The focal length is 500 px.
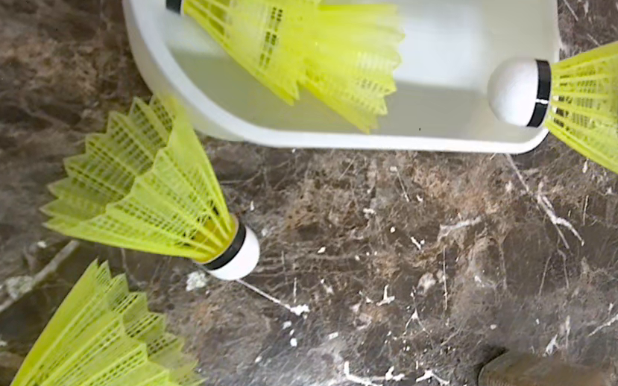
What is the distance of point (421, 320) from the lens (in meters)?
0.329

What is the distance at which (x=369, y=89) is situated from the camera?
0.260 m

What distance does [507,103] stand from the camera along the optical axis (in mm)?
199

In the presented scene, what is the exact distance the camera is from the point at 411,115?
33.2 cm

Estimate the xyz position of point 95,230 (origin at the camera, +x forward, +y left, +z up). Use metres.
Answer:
(0.211, 0.072, -0.014)

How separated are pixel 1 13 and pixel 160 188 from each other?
0.093 metres

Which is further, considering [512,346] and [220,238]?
[512,346]

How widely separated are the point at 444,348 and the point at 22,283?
0.767 ft

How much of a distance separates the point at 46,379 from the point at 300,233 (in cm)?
13.0

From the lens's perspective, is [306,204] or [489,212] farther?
[489,212]

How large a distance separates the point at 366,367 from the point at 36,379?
16.4 cm

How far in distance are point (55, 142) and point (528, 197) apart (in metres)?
0.309

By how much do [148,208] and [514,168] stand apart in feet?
0.910

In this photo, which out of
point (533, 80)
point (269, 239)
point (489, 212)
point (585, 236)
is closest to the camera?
point (533, 80)

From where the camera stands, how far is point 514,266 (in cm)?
37.6

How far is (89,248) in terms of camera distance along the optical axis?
0.823ft

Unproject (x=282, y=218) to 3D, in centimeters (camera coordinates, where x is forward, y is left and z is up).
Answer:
(29.0, 1.2, -1.4)

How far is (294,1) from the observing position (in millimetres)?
251

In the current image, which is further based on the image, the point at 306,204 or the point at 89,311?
the point at 306,204

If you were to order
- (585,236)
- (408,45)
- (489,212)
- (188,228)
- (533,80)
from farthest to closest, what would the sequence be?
(585,236)
(489,212)
(408,45)
(188,228)
(533,80)

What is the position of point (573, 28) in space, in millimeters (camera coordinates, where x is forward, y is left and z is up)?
(429, -239, 144)

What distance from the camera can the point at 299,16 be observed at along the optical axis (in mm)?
253

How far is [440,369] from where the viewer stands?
334mm
